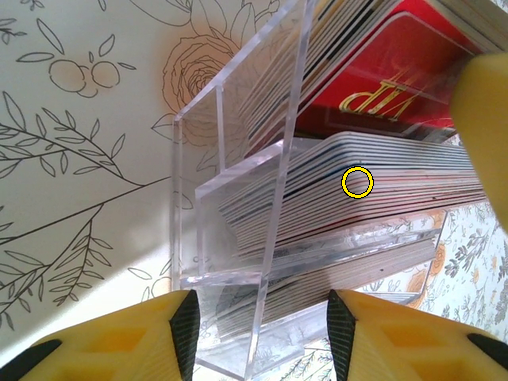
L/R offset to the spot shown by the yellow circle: right: 2.0 cm
